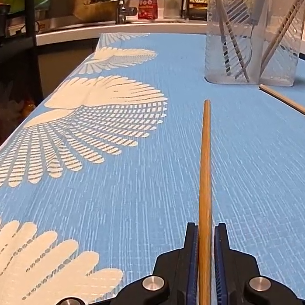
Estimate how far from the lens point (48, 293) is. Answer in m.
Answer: approximately 0.100 m
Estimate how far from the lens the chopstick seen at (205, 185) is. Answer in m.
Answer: approximately 0.163 m
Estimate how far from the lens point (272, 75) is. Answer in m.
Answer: approximately 0.364 m
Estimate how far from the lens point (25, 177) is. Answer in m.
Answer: approximately 0.178 m
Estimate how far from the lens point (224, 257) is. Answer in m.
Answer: approximately 0.089 m
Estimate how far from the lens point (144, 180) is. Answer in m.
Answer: approximately 0.173 m
